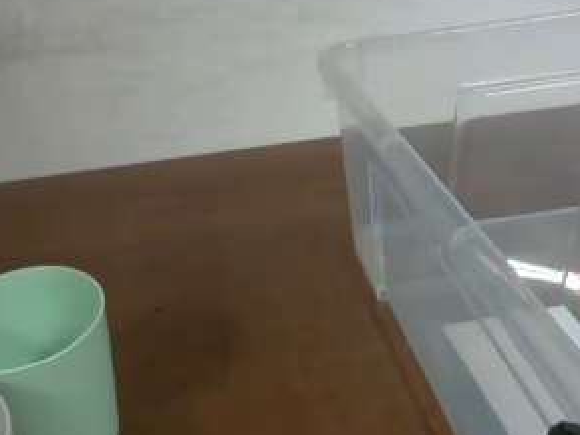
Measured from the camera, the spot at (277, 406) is 33.3 centimeters away.
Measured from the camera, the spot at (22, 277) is 30.5 centimeters away.
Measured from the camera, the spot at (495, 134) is 44.7 centimeters away.
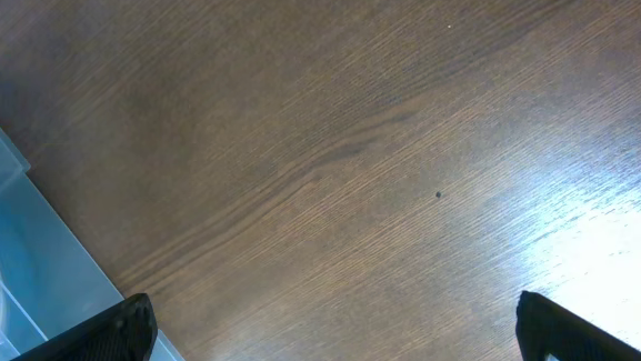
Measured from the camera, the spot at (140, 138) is 34.4 centimeters away.
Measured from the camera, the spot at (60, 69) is 34.7 centimeters away.
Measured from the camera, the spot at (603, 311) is 30.9 centimeters away.
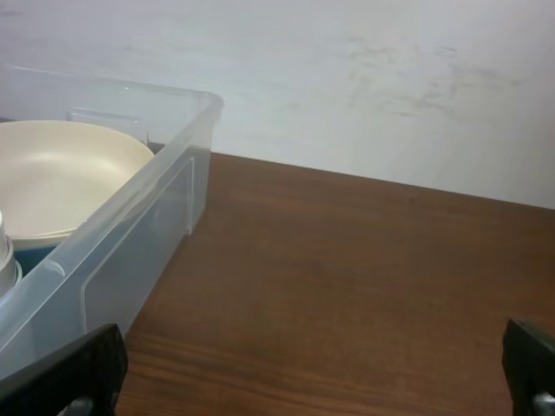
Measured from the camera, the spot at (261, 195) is 52.8 centimeters away.
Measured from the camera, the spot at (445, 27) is 51.2 centimeters away.
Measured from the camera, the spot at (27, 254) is 28.7 centimeters away.
